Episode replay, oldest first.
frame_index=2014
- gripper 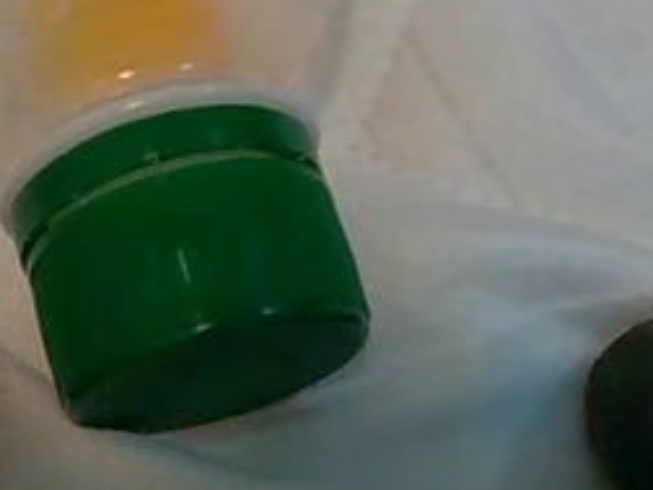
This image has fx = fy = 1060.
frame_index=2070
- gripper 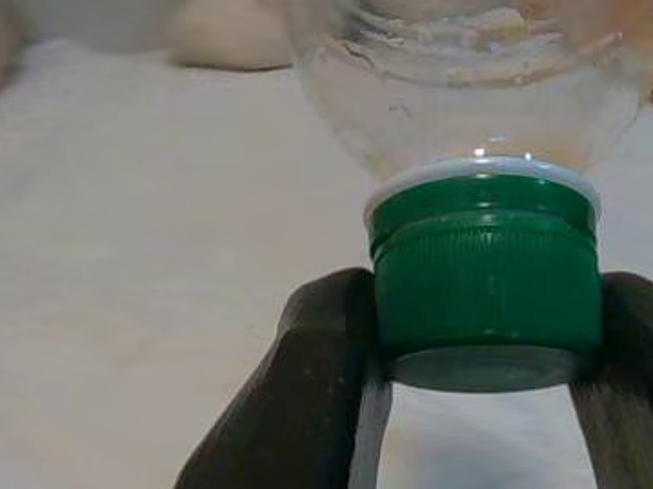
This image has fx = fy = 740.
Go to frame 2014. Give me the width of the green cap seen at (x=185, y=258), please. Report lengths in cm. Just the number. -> 2.8
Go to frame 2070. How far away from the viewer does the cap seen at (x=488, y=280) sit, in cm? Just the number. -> 8.0
